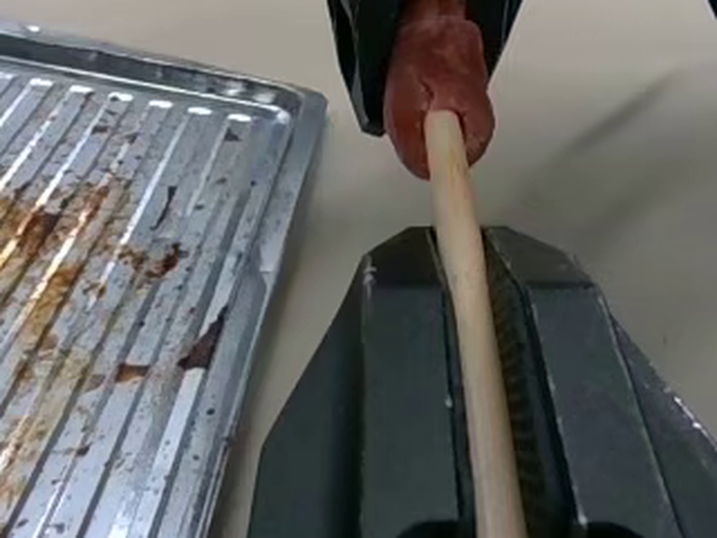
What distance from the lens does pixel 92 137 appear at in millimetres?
257

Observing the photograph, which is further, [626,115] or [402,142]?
[626,115]

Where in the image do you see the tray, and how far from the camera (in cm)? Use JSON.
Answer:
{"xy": [16, 332], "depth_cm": 19.4}

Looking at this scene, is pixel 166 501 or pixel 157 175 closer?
pixel 166 501

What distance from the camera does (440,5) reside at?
15.5 centimetres

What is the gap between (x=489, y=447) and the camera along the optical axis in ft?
0.231

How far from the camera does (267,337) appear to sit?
0.203 metres

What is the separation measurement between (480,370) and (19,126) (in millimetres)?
218

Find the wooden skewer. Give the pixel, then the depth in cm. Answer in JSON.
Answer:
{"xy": [469, 312], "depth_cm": 8.2}

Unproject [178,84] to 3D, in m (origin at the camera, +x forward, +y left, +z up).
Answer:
(0.285, 0.059, 0.061)

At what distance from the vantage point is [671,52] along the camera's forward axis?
0.362 meters

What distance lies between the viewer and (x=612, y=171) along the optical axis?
0.913 feet

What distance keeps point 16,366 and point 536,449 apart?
14.6cm

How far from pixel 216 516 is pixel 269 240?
72 mm

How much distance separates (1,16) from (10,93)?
0.044 meters

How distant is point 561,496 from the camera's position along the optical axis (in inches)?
2.44

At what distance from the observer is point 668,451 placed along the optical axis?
0.213ft

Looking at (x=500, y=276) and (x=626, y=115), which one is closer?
(x=500, y=276)

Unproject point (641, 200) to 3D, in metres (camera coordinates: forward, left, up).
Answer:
(0.265, -0.087, 0.021)
